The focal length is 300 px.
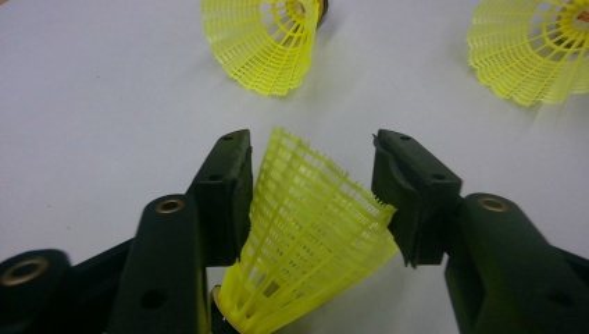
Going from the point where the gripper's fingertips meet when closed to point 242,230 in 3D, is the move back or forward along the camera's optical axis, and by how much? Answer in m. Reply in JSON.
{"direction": "back", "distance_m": 0.021}

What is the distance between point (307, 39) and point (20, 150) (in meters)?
0.17

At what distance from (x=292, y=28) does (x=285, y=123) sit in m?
0.07

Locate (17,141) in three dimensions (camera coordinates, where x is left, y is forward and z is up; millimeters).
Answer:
(155, 167, 15)

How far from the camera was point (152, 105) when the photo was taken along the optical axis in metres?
0.17

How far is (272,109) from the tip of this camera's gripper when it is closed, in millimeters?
68

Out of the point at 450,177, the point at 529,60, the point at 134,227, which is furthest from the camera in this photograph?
the point at 529,60

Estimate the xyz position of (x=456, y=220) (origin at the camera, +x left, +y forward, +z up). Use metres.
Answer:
(-0.040, 0.074, -0.013)

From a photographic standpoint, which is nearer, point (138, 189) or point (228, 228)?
point (228, 228)

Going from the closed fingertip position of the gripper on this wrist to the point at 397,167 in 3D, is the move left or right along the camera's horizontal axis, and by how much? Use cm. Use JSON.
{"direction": "right", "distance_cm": 2.6}

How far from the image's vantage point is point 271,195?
9.5 centimetres

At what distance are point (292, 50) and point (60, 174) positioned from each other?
0.14 meters

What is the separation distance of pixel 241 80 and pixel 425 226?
0.14 m

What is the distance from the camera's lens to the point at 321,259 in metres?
0.09

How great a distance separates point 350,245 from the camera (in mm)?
91

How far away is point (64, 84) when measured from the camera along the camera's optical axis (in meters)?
0.19

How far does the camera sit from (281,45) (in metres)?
0.18

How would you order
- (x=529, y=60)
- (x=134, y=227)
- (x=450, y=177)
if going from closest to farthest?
(x=450, y=177) < (x=134, y=227) < (x=529, y=60)

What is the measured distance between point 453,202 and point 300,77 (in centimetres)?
10.7

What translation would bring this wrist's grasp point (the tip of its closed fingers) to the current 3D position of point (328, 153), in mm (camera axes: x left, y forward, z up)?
(-12, 44, 2)

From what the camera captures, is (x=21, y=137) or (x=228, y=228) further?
(x=21, y=137)

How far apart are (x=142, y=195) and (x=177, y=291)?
11.1 centimetres

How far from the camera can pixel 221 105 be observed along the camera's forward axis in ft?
0.56

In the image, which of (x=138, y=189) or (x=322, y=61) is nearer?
(x=138, y=189)

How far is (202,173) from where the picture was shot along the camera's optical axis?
8.1 cm

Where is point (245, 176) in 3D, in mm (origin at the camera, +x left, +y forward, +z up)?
(15, 91, -3)

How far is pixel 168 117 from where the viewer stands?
0.17 m
